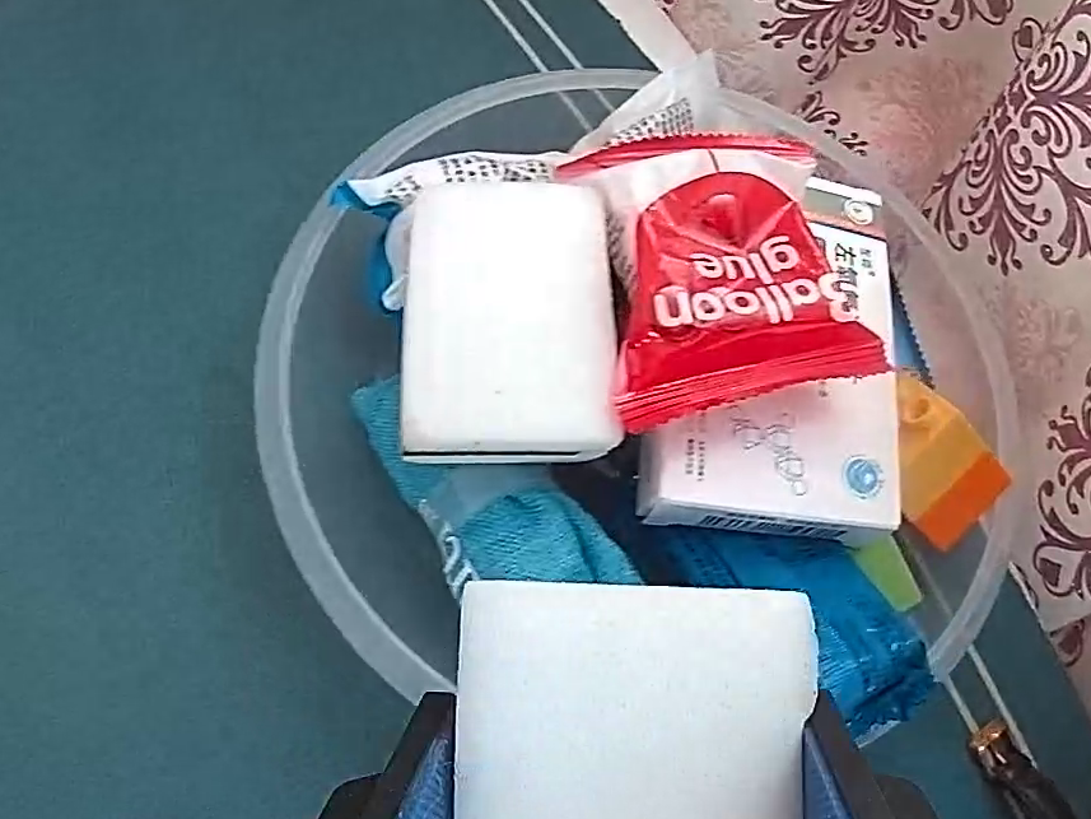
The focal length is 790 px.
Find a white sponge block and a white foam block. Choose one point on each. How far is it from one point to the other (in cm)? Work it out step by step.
White sponge block: pixel (511, 291), depth ≈ 16.0 cm
White foam block: pixel (630, 727), depth ≈ 10.5 cm
Difference across the image ≈ 8.0 cm
Depth difference = 16.0 - 10.5 = 5.5 cm
Distance = √(difference across the image² + depth difference²) = √(8.0² + 5.5²) = 9.7 cm
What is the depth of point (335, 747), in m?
0.188
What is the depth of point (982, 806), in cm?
22.4
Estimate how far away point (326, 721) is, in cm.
19.0
